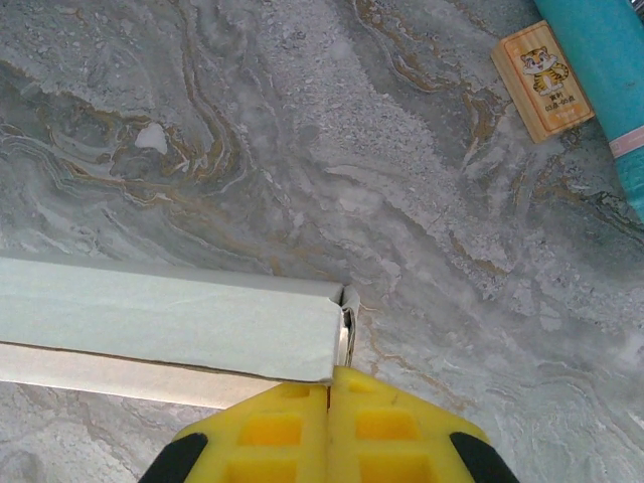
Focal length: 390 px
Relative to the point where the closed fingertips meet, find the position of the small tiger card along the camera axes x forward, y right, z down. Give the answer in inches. (4.7, 4.6, -4.9)
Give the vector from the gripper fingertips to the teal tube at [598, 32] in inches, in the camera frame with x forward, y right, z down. (4.0, 5.4, -5.5)
